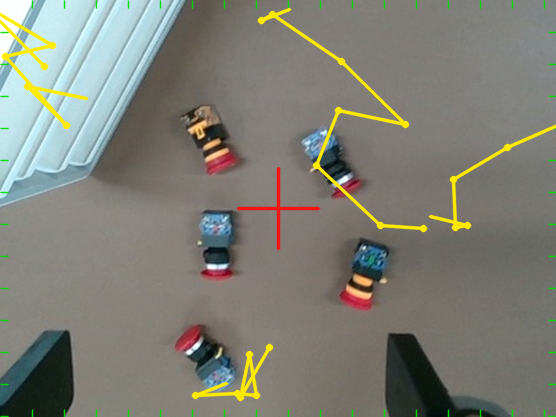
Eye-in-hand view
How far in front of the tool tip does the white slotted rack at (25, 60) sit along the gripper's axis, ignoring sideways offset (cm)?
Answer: 22.3
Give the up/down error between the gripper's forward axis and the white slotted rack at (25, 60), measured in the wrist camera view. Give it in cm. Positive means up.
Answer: 11.5
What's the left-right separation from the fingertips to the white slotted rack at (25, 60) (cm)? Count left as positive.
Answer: 15.7
